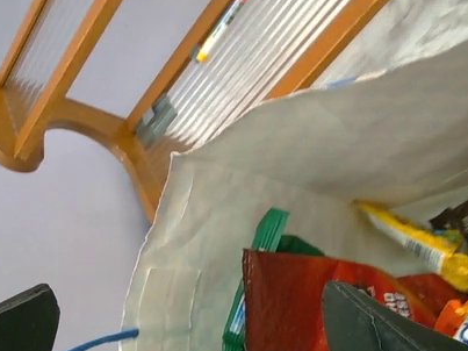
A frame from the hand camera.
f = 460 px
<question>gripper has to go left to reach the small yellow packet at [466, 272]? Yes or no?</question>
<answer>No.</answer>
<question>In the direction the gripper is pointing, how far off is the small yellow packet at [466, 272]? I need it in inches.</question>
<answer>4.2 in.</answer>
